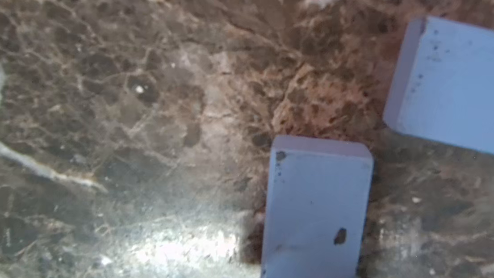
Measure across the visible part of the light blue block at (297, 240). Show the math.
True size ~ 2.8 cm
Edge pixels: (263, 236), (360, 248)
Size in pixels = sqrt((360 - 263)**2 + (248 - 236)**2) = 98 px
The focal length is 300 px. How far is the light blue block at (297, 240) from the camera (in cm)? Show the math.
Distance = focal length * true size / size in pixels = 300 * 2.8 / 98 = 8.6 cm
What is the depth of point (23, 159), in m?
0.102
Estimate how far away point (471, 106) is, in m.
0.078
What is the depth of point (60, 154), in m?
0.101
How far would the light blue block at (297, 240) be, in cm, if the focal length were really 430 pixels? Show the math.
Distance = focal length * true size / size in pixels = 430 * 2.8 / 98 = 12.3 cm
